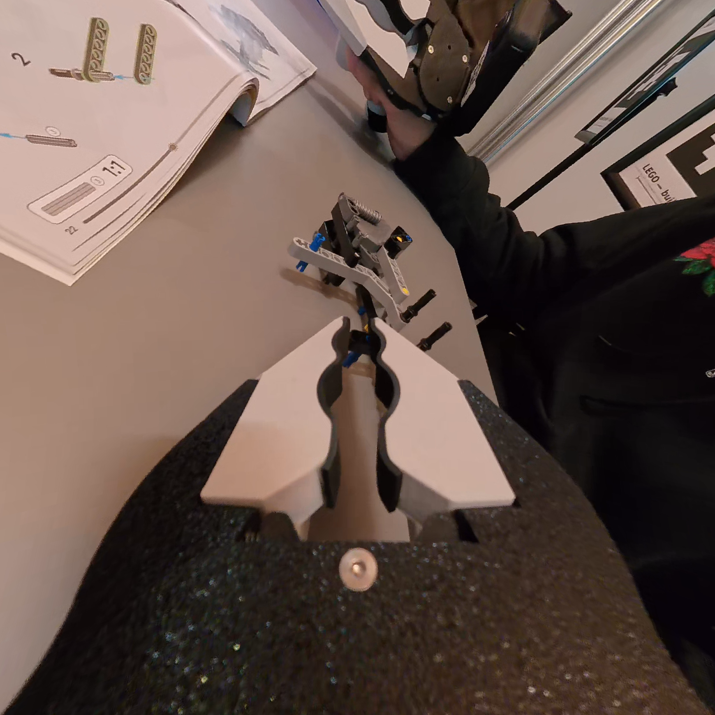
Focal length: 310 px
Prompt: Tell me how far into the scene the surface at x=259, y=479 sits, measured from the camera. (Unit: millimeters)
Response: 68mm.

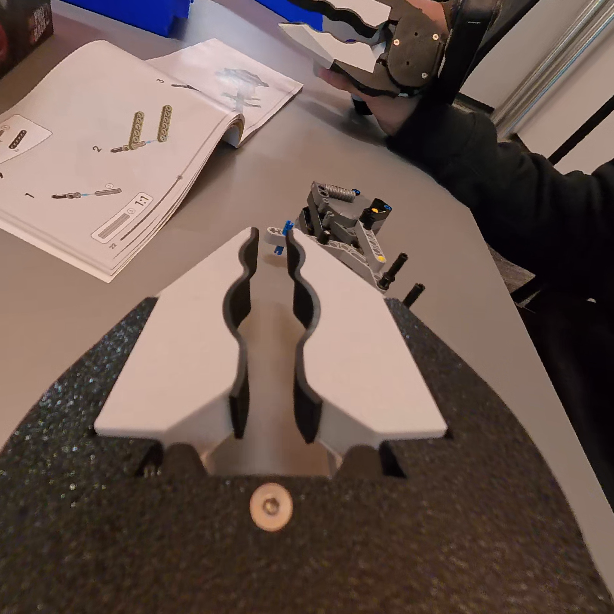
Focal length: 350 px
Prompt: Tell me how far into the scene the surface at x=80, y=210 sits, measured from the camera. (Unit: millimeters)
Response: 186mm.

